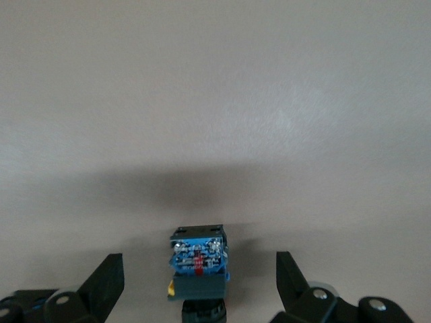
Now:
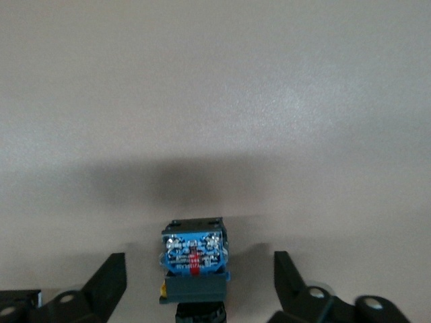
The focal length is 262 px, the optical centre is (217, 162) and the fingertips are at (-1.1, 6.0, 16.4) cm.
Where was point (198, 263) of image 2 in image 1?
[202, 265]
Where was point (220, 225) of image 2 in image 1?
[221, 232]
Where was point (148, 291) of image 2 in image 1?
[157, 289]
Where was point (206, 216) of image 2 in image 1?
[208, 223]
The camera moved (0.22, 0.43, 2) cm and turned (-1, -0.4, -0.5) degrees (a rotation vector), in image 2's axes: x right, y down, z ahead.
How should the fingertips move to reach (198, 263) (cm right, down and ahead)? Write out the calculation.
Match in image 1: (202, 265)
Lens distortion: small
Without the rotation = (202, 265) rotated by (1, 0.4, 0.5) degrees = (203, 260)
Shift in x = 203 − 198 = 5 px, too small to triangulate
Depth ≈ 13.9 cm
Right of the camera = (x − centre x) × depth ÷ focal length = (198 − 217) × 13.9 ÷ 262 = -1.0 cm
Down from the camera = (y − centre y) × depth ÷ focal length = (263 − 162) × 13.9 ÷ 262 = 5.4 cm
Offset = (right, down, depth) − fingertips = (-1.0, 5.4, 13.9) − (-1.1, 6.0, 16.4) = (0.1, -0.6, -2.5) cm
Between the fingers? yes
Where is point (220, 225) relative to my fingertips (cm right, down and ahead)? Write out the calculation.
Match in image 1: (221, 232)
Lens distortion: small
Without the rotation = (221, 232) rotated by (1, 0.4, 0.5) degrees = (222, 227)
Shift in x = 222 − 220 = 2 px, too small to triangulate
Depth ≈ 14.9 cm
Right of the camera = (x − centre x) × depth ÷ focal length = (220 − 217) × 14.9 ÷ 262 = 0.2 cm
Down from the camera = (y − centre y) × depth ÷ focal length = (225 − 162) × 14.9 ÷ 262 = 3.6 cm
Offset = (right, down, depth) − fingertips = (0.2, 3.6, 14.9) − (-1.1, 6.0, 16.4) = (1.3, -2.4, -1.5) cm
Between the fingers? no
